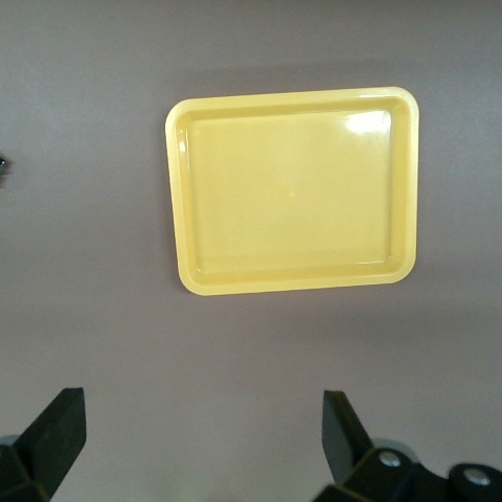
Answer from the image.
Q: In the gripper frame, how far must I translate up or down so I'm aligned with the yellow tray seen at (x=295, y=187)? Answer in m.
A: Up 0.103 m.
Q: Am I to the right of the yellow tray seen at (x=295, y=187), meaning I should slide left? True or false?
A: False.
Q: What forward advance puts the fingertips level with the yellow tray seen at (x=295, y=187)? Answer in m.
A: 0.420 m.
